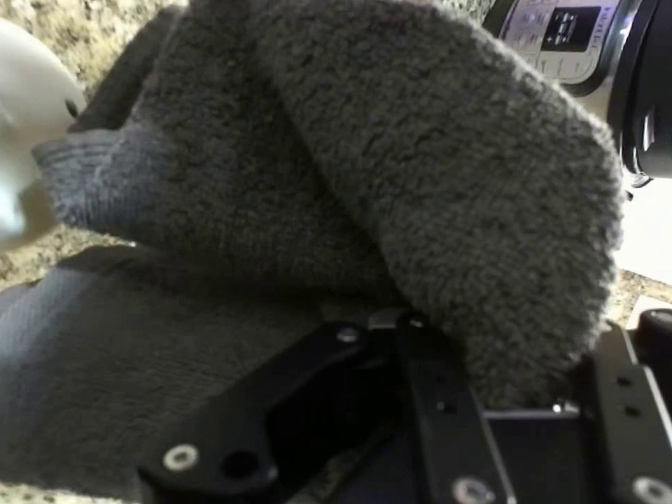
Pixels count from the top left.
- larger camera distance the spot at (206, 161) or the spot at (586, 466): The spot at (206, 161)
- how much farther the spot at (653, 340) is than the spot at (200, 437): 1 in
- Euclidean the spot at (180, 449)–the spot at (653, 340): 4 in
